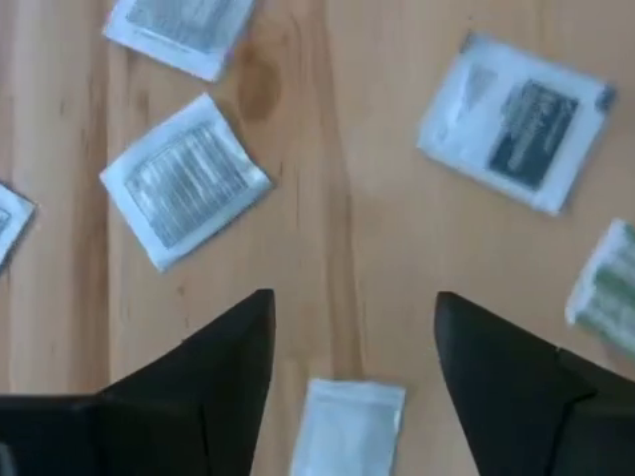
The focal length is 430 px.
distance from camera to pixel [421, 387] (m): 0.153
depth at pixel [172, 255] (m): 0.171
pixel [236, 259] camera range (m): 0.168
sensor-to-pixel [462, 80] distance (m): 0.168
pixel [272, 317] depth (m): 0.100
